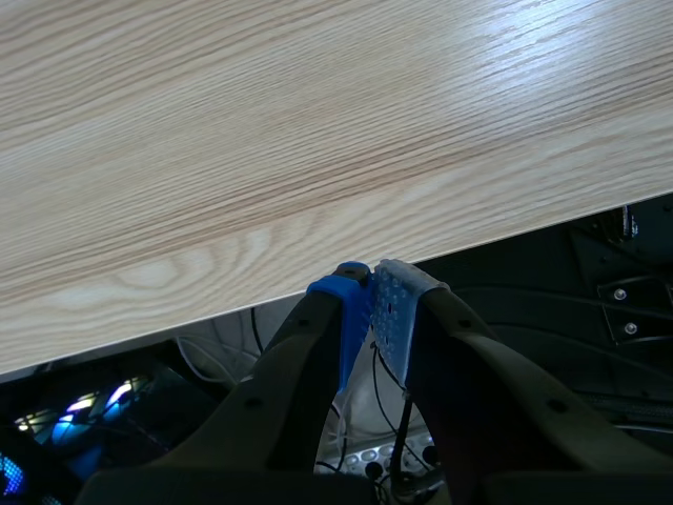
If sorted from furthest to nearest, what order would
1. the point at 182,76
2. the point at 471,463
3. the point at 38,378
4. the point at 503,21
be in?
the point at 38,378 → the point at 182,76 → the point at 503,21 → the point at 471,463

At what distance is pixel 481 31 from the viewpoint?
0.177 metres

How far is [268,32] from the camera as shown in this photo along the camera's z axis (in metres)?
0.199

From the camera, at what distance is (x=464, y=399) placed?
0.271 ft

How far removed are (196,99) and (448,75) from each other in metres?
0.122

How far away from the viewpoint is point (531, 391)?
68mm

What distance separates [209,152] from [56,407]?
0.821 m

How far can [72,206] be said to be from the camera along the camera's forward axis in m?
0.220

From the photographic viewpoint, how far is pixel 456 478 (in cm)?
8.5

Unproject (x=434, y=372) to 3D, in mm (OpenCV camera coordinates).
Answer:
(22, 26, 94)

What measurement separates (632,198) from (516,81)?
67mm

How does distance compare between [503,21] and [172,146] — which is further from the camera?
[172,146]

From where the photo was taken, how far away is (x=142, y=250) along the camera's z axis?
0.210 m

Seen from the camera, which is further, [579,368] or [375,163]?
[579,368]

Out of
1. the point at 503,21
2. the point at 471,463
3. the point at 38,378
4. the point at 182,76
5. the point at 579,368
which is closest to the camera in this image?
the point at 471,463

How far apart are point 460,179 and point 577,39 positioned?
0.242ft

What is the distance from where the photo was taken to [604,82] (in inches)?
6.55

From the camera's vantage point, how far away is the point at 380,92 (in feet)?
0.610

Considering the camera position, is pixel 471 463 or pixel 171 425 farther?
pixel 171 425

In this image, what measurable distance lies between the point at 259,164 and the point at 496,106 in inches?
4.31

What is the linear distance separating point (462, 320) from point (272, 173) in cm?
13.3

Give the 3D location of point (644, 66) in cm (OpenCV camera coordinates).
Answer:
(12.2, -7.8, 16.3)

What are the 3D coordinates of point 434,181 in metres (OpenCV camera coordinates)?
(0.042, -0.035, 0.180)
